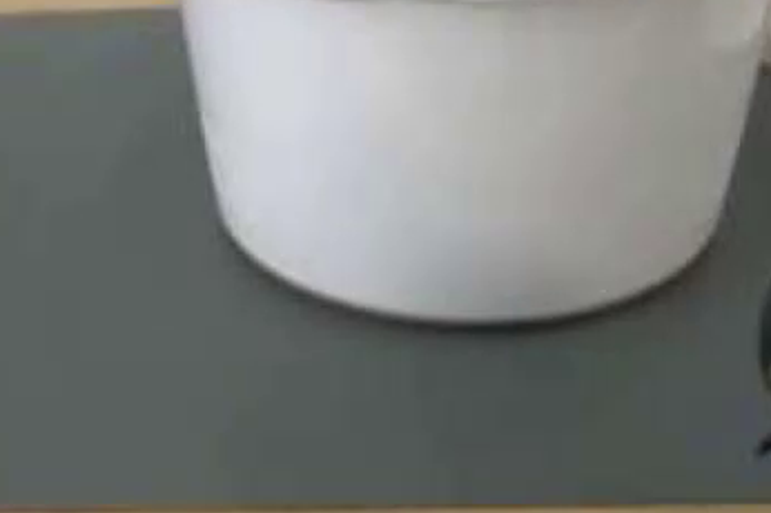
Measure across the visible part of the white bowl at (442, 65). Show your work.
Physical size: about 17.5 cm
Opposite edges: (192, 65), (756, 65)
Size in the image = 756 - 192 = 564 px
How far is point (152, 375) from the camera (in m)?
0.335
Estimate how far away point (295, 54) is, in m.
0.321
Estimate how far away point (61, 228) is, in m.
0.417
